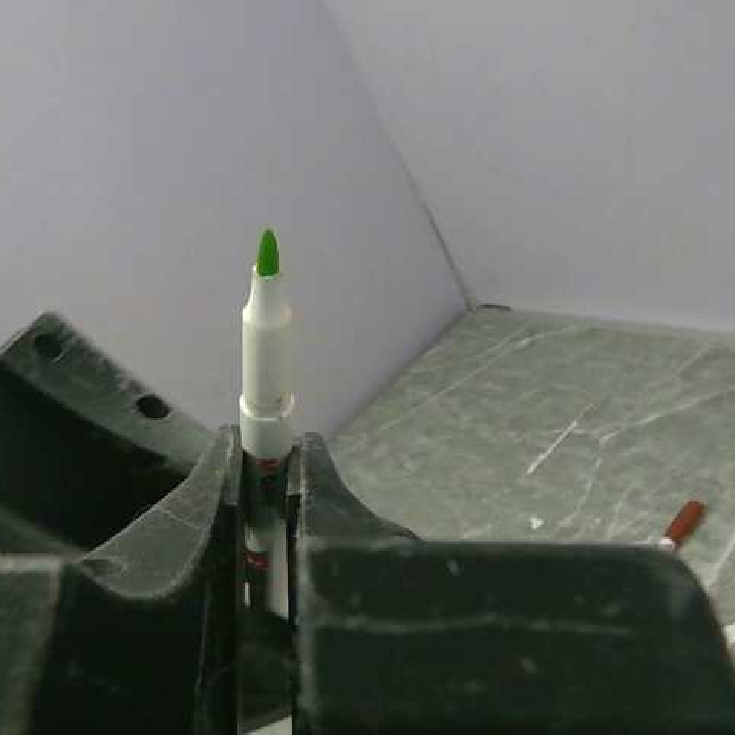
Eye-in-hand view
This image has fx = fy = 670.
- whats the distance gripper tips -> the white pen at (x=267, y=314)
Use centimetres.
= 4.6
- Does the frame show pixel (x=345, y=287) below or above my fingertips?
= above
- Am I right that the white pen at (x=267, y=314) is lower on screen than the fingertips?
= no
